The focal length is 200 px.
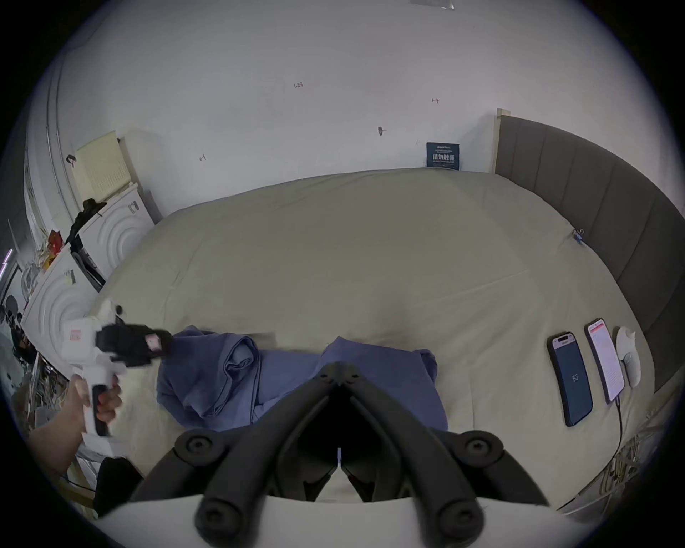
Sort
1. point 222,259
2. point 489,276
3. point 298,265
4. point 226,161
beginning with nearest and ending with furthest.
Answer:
1. point 489,276
2. point 298,265
3. point 222,259
4. point 226,161

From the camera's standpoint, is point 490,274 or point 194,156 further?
point 194,156

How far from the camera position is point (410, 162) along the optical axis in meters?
0.861

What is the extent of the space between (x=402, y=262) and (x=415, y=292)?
7.3 cm

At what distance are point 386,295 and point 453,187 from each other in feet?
1.800

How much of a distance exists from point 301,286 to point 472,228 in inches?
15.89

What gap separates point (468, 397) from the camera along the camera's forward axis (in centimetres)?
18.5

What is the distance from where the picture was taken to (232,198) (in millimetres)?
910

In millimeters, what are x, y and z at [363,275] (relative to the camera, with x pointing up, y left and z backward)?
(-3, -36, -353)

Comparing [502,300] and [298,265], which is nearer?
[502,300]

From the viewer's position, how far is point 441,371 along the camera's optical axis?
217mm

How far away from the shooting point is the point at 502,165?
25.53 inches

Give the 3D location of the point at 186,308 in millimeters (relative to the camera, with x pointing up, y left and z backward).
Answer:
(-73, 342, -353)

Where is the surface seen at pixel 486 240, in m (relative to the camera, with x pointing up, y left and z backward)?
(0.075, -0.313, -0.368)

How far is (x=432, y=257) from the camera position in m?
0.361

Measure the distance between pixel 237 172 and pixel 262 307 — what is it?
0.961 metres

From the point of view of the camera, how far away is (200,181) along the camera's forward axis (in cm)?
94.8

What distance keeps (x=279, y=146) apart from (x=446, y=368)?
1.067m

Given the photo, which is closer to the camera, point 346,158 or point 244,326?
point 244,326

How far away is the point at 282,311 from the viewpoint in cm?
31.9

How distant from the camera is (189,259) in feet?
1.639

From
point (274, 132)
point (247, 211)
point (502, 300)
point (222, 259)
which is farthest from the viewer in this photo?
point (274, 132)

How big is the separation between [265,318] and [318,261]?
15.4 centimetres
